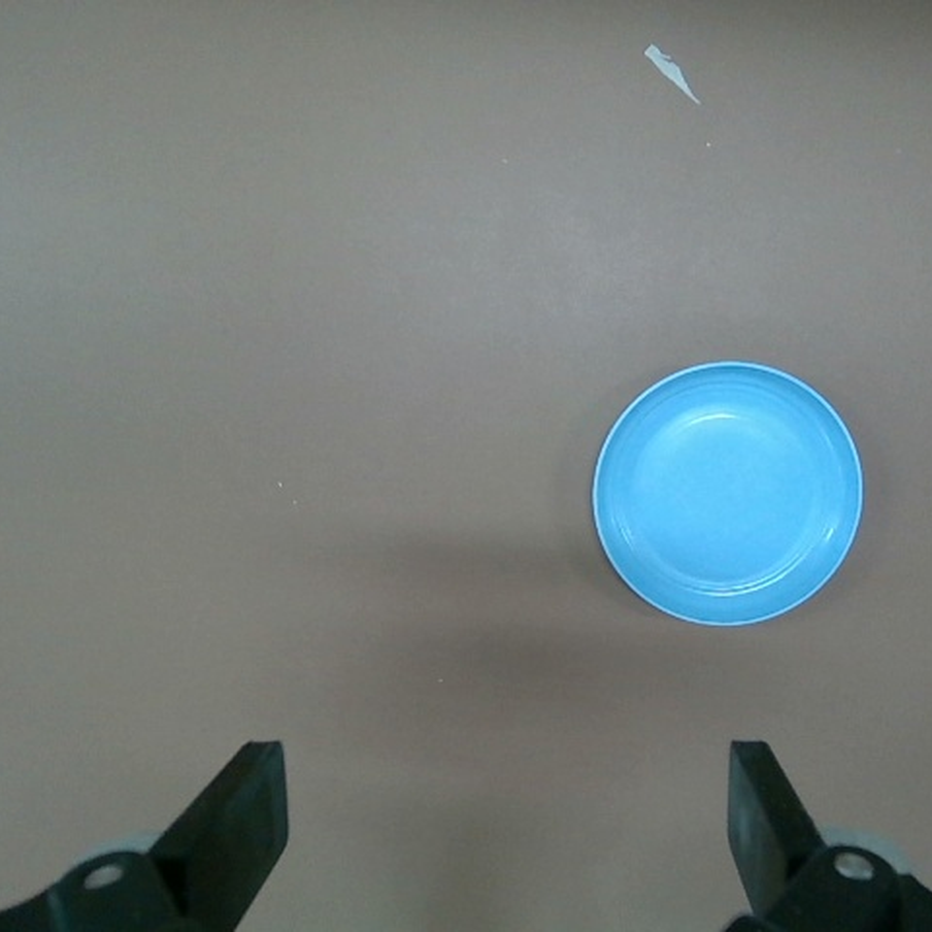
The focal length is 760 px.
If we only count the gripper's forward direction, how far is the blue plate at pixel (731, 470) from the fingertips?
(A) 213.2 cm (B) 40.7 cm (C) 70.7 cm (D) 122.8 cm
B
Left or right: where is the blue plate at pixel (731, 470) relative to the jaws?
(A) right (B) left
A
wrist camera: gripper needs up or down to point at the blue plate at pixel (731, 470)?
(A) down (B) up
B
